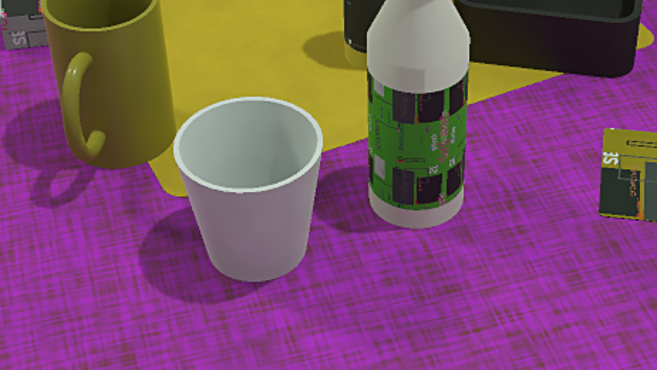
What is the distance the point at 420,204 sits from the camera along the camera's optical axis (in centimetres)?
84.1

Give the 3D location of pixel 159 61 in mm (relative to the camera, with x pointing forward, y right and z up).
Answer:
(876, -104, 76)

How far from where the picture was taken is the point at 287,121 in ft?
2.70

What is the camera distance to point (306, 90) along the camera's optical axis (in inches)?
37.78

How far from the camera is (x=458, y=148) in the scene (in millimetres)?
828

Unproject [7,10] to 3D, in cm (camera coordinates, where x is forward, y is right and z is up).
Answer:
(99.1, -22.4, 12.2)

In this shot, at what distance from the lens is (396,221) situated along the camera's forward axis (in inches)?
33.67

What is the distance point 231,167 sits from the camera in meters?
0.84

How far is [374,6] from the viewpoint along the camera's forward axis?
93.7 cm

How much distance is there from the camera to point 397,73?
2.559ft

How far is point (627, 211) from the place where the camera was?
0.86 m

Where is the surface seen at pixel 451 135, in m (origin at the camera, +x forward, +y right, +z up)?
(0.815, 0.071, 0.028)

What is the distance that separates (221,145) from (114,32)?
92 mm
